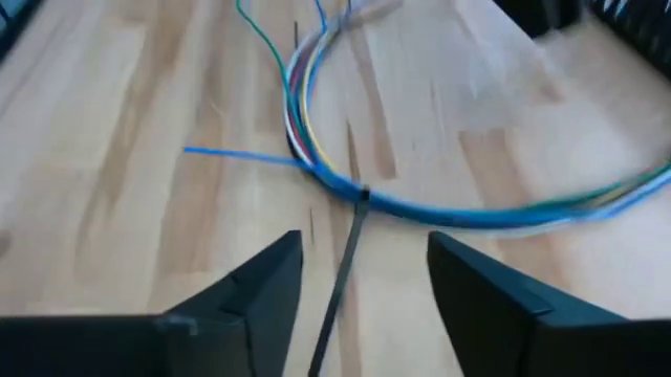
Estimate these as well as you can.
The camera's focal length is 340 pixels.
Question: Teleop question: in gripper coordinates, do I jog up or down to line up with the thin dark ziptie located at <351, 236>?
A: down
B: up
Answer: A

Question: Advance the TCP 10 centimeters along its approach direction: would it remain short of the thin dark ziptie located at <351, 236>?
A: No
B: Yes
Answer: A

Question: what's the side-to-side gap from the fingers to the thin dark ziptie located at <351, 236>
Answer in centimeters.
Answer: 0.2 centimeters left

